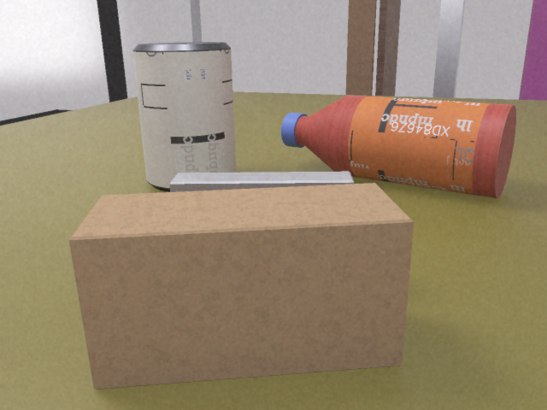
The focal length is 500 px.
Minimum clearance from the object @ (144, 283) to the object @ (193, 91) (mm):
176
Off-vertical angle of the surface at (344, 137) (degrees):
9
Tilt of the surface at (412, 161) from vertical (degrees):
12
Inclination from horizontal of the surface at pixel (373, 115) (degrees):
46
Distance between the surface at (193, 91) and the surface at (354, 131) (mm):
124
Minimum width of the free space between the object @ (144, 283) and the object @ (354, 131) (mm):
159
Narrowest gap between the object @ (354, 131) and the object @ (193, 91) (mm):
45
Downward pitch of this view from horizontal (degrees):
20
